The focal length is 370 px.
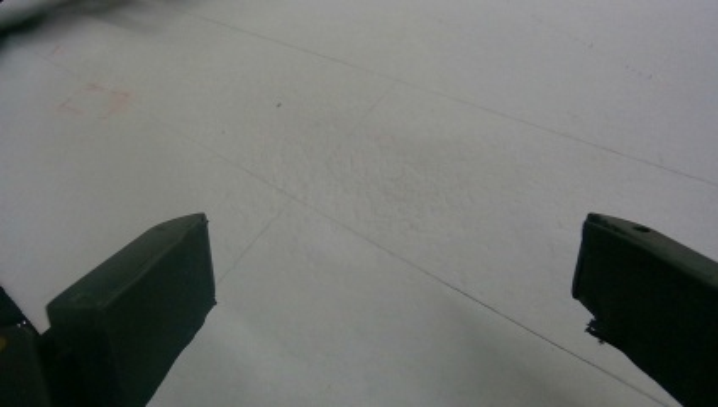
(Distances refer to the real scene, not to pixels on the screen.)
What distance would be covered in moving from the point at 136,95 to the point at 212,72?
0.170ft

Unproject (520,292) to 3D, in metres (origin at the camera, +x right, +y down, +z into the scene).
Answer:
(0.061, 0.034, 0.139)

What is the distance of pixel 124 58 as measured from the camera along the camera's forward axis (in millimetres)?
265

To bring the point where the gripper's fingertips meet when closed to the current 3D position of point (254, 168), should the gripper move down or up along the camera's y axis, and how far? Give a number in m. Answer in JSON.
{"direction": "up", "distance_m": 0.024}

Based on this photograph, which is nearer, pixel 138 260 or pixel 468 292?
pixel 138 260

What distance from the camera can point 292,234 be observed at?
0.17 m

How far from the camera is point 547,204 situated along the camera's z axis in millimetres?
157

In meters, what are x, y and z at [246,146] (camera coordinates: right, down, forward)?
(-0.061, -0.031, 0.200)

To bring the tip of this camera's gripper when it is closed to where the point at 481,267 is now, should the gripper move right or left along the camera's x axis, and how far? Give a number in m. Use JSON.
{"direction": "right", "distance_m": 0.040}

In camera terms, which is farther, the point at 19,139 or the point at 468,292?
the point at 19,139

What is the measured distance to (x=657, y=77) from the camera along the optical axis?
7.38 inches

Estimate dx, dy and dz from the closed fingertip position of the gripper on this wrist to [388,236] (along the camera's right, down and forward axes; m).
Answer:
(0.004, 0.008, 0.047)

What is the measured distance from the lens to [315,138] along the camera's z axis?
196 mm

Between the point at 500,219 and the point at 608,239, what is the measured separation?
0.08 metres

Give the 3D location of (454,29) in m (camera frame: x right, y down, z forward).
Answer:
(0.061, -0.109, 0.231)

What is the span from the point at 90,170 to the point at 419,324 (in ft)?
0.65

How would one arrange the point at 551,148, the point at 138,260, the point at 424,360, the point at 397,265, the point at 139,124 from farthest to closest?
the point at 139,124 → the point at 551,148 → the point at 397,265 → the point at 424,360 → the point at 138,260

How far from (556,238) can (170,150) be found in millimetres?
200

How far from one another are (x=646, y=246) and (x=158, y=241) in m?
0.10

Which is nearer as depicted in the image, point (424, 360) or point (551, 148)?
point (424, 360)

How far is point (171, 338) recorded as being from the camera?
0.240ft

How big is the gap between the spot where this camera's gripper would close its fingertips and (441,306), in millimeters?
48

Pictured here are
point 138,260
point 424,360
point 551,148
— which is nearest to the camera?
point 138,260

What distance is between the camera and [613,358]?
0.12 metres

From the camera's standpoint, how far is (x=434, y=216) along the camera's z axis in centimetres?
16.1

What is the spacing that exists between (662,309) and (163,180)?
20.7 cm

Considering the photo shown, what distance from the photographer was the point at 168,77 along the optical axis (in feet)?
0.81
